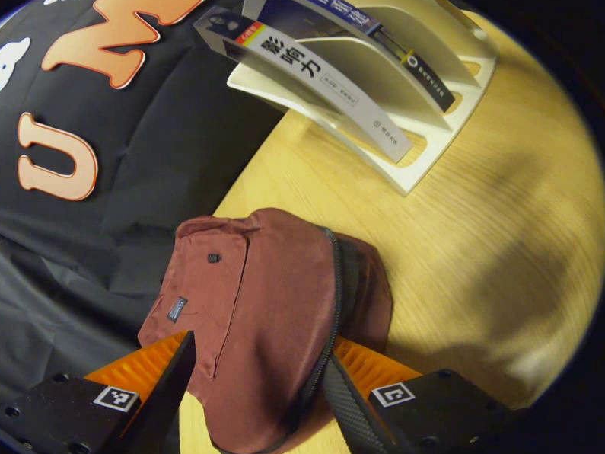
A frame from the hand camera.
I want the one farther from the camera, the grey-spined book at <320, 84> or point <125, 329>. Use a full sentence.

In this photo, of the grey-spined book at <320, 84> and point <125, 329>, the more distant one is point <125, 329>.

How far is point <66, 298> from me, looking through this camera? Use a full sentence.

From the lens, point <66, 298> is about 41.9 centimeters away.

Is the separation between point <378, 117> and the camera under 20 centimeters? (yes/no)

yes

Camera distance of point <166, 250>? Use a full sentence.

The range from the camera to point <166, 250> is 63.0 centimeters.

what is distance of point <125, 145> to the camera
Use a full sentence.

Relative to the camera, point <125, 145> sits at a depth of 41.7 centimeters.

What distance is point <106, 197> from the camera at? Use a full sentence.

The depth of point <106, 197> is 46.4 centimeters.

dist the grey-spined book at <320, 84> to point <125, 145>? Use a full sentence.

As the crow flies, the grey-spined book at <320, 84> to point <125, 145> is 51.0 centimeters.

